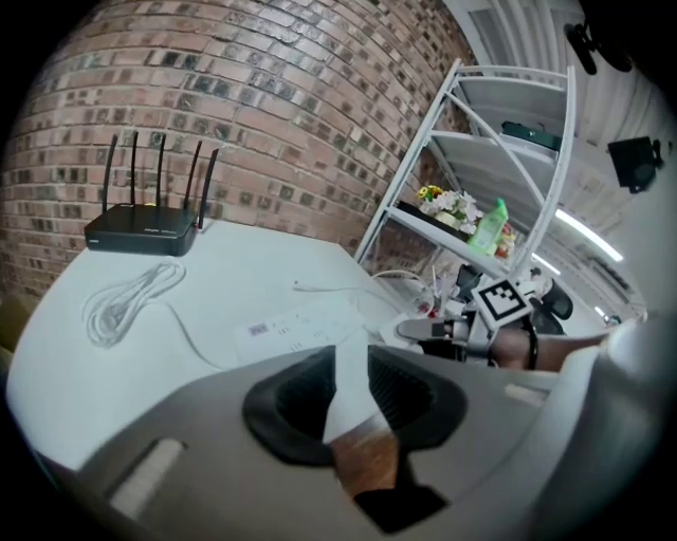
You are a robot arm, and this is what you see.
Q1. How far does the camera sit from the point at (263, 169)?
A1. Roughly 0.422 m.

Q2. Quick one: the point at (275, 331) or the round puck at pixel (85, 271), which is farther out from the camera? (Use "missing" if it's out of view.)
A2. missing

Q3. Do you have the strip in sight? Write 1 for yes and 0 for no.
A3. 1

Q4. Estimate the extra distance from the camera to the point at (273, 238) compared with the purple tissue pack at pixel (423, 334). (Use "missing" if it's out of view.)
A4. missing

